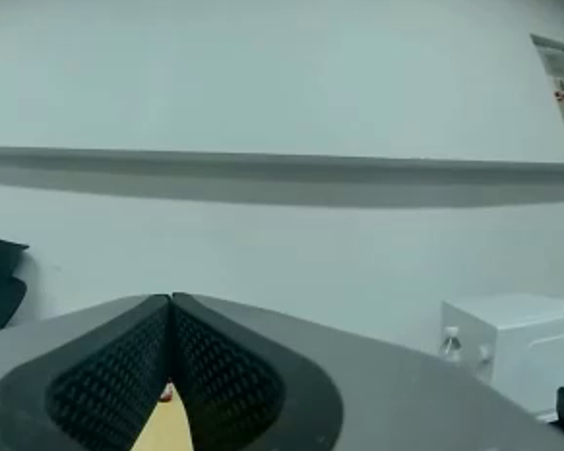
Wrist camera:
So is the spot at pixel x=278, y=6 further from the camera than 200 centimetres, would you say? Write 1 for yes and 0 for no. 0
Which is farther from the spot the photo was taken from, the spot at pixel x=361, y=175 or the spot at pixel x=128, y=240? The spot at pixel x=361, y=175
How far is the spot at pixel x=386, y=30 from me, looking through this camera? 121.8 centimetres
